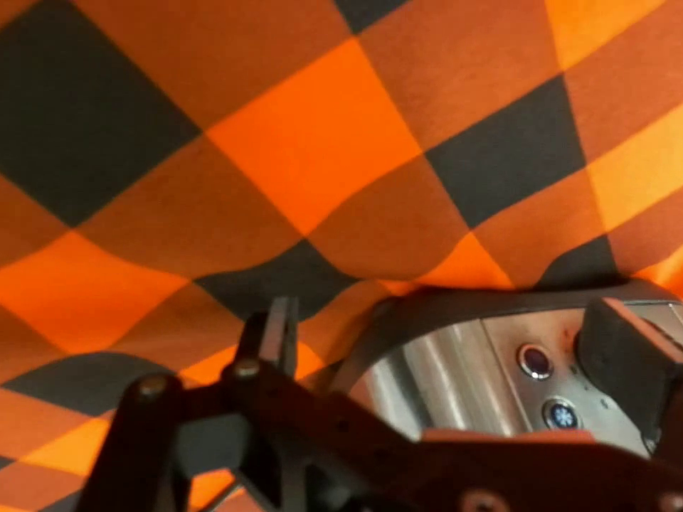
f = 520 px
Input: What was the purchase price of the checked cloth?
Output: The photo cannot show its price.
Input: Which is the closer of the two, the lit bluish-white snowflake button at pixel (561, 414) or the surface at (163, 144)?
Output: surface at (163, 144)
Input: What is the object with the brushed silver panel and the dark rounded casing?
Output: It appears to be a toaster.
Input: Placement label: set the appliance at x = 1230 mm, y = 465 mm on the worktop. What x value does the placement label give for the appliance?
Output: The label gives an x value of 1230 mm.
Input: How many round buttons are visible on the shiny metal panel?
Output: Two round buttons are visible on the panel.
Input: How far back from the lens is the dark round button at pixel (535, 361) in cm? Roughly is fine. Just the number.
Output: 15
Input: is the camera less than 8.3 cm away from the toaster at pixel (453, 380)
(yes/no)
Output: no
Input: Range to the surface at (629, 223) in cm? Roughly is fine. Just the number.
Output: 17
